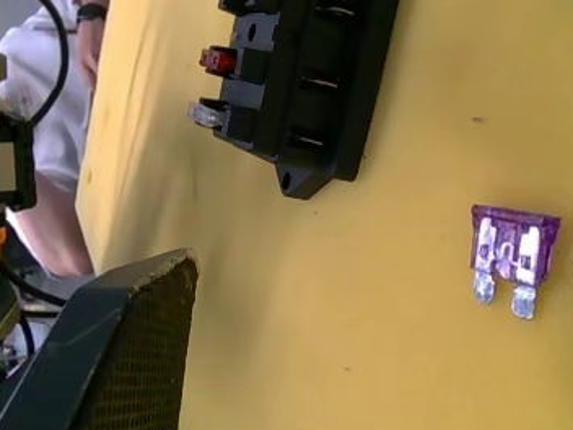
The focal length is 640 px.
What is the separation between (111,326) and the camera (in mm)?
70

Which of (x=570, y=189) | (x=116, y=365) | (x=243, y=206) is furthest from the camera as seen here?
(x=243, y=206)

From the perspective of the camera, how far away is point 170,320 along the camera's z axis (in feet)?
0.298

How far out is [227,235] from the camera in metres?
0.247

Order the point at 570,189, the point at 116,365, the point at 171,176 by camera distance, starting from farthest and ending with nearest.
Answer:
1. the point at 171,176
2. the point at 570,189
3. the point at 116,365

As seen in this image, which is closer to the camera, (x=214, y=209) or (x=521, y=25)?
(x=521, y=25)

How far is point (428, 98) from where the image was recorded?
0.147 meters

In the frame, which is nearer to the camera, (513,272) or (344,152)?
(513,272)

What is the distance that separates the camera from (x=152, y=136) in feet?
1.228

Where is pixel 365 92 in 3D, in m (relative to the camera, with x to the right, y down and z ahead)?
(0.021, -0.032, 0.164)

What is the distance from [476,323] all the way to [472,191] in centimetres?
2.7

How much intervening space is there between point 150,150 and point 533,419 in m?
0.300

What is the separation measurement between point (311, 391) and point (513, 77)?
10.4cm

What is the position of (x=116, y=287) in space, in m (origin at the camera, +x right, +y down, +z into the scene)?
(-0.020, 0.009, 0.078)

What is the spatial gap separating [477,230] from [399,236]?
3.3 cm

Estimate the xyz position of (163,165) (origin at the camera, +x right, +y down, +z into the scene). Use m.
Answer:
(-0.065, -0.026, 0.346)

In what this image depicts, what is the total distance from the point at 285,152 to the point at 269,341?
0.071m

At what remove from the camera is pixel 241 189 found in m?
0.240

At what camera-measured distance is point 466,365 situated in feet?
0.419

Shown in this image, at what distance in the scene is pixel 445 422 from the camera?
0.131 m

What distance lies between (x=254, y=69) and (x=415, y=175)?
0.049 m

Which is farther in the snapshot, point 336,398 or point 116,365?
point 336,398

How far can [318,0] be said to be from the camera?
0.530 feet
